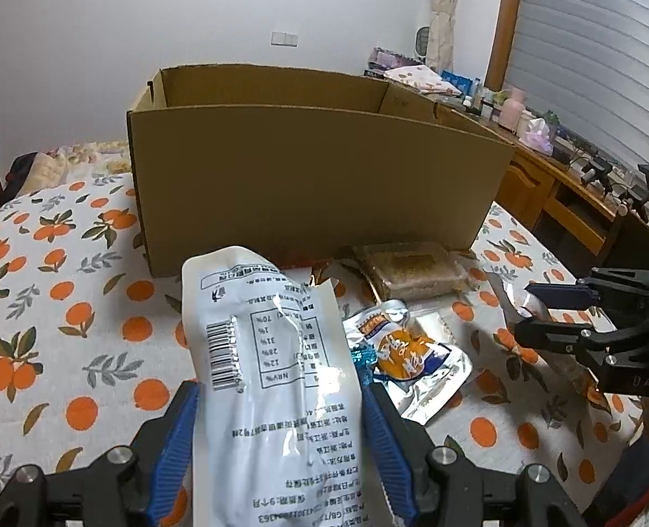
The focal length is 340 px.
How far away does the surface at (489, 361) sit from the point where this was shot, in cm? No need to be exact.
About 22 cm from the camera.

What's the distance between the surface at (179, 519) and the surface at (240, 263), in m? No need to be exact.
Roughly 0.12 m in a straight line.

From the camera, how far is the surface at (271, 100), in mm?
The surface at (271, 100) sits about 383 mm away.

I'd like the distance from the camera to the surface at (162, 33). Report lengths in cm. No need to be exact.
The surface at (162, 33) sits about 141 cm away.

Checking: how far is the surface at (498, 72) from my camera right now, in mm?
Its depth is about 1585 mm.

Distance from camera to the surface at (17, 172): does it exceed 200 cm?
no

